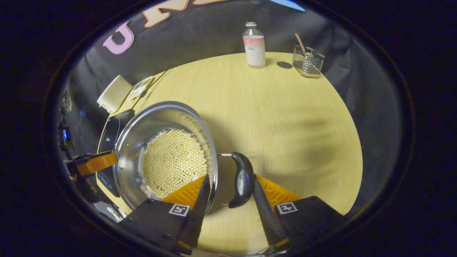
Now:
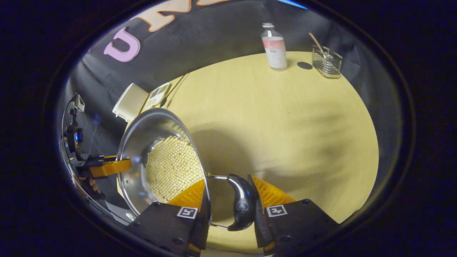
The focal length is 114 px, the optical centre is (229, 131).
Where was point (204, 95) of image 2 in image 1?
[181, 89]
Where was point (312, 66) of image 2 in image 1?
[292, 66]
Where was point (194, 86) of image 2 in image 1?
[174, 80]
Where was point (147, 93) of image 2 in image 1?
[131, 86]
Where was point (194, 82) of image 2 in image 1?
[174, 77]
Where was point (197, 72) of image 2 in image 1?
[180, 68]
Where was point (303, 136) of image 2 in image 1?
[271, 129]
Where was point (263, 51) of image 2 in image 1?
[243, 50]
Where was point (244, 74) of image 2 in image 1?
[222, 70]
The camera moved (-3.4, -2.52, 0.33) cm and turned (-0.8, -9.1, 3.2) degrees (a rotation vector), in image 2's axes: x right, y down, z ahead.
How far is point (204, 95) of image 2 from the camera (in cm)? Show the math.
Same point in image 1: (181, 89)
Lens distortion: too large to triangulate
Estimated depth ≈ 36.2 cm
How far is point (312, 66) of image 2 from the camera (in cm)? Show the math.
Same point in image 1: (292, 66)
Lens distortion: too large to triangulate
Estimated depth ≈ 25.4 cm
